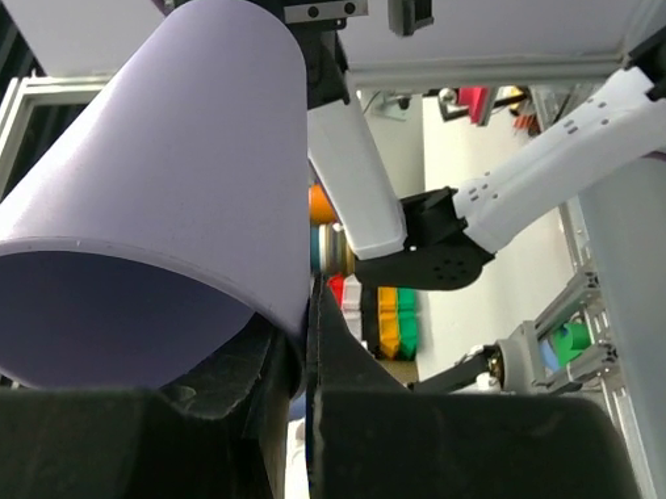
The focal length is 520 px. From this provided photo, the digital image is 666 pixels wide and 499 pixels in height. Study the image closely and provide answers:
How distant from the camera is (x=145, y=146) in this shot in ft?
0.359

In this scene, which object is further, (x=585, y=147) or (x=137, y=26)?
(x=137, y=26)

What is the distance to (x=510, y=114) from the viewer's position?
2.853 meters

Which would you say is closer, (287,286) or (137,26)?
(287,286)

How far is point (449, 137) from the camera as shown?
2958 millimetres

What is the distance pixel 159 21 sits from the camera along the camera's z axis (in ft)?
2.324

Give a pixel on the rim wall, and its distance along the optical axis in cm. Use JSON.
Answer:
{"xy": [155, 217], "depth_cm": 9.7}

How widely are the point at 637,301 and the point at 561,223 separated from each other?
284 millimetres

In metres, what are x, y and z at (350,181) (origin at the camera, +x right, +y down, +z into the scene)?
(0.015, -0.060, 0.458)

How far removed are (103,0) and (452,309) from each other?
198.1cm

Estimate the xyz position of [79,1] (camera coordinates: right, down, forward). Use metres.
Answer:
(-0.348, -0.339, 0.679)

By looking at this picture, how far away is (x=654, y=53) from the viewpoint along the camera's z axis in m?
0.417

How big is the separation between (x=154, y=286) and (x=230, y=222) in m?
0.068

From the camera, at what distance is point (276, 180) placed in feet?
0.414

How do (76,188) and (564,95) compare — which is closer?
(76,188)

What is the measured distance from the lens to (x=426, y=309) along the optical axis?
2.465 meters

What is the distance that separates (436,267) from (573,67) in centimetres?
44.6

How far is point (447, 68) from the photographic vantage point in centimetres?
76.8
